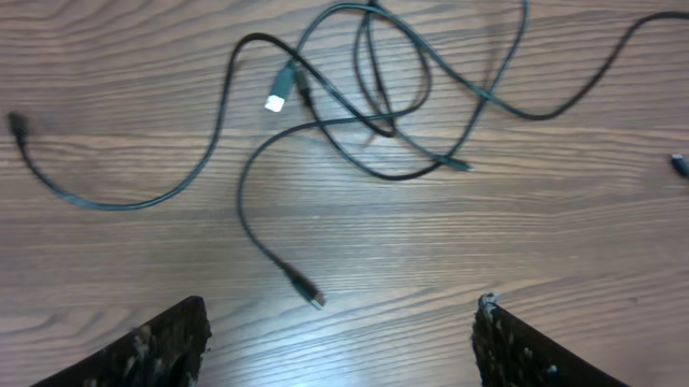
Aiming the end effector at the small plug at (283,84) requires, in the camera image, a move up.
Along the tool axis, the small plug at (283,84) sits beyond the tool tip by 26 cm.
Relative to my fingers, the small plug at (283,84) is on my left.
